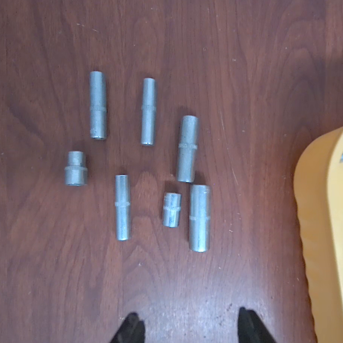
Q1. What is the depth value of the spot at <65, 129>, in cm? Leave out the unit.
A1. 20.4

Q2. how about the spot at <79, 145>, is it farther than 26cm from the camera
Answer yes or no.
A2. no

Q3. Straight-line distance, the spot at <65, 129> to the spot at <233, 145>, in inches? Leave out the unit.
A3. 5.3

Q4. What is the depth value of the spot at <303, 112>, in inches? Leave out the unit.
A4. 8.3

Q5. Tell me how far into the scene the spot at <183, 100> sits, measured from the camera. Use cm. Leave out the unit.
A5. 20.7

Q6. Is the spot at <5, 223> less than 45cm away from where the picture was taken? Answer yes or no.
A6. yes

